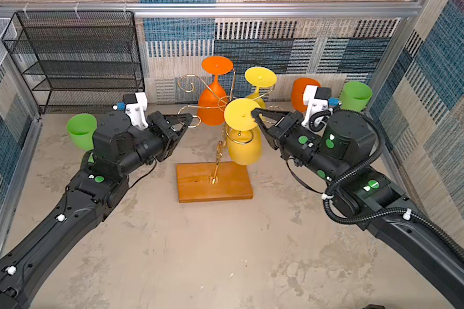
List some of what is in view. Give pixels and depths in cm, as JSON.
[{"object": "black mesh shelf rack", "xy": [67, 57], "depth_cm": 111.5}]
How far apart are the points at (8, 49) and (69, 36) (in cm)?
20.2
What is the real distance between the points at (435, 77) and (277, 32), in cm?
44.7
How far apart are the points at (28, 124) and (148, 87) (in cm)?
45.4
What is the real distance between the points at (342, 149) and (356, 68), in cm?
78.5
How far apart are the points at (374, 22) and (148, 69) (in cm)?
72.2
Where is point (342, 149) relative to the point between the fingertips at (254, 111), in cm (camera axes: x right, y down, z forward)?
10.3, 7.2, -17.1
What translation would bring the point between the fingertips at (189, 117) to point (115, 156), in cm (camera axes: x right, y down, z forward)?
-12.5, 7.4, -15.9
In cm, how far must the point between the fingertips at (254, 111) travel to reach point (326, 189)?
22.2
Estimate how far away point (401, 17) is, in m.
1.034
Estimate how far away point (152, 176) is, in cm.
105.3
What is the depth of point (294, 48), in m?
1.127
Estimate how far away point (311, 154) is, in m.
0.600
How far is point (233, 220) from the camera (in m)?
0.957
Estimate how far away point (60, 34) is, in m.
1.043
